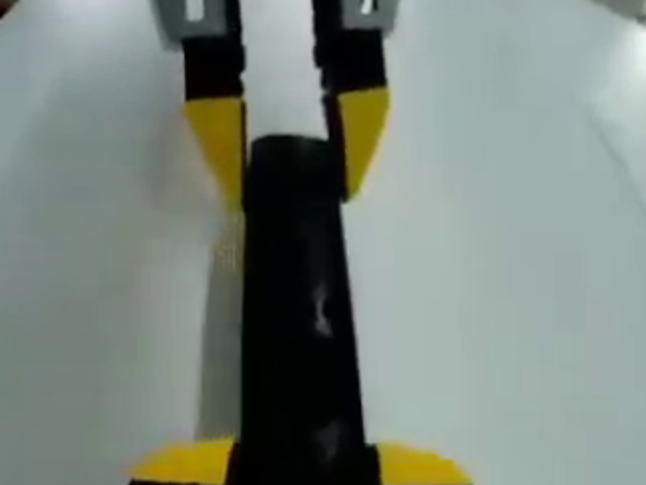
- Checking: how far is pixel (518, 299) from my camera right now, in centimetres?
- ~20.7 centimetres
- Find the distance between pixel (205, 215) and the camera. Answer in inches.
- ~7.9 inches
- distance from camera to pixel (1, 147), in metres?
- ~0.199 metres
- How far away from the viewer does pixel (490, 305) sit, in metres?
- ~0.202 metres
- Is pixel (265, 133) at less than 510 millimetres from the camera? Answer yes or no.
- Yes
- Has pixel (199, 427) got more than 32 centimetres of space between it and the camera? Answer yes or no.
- No
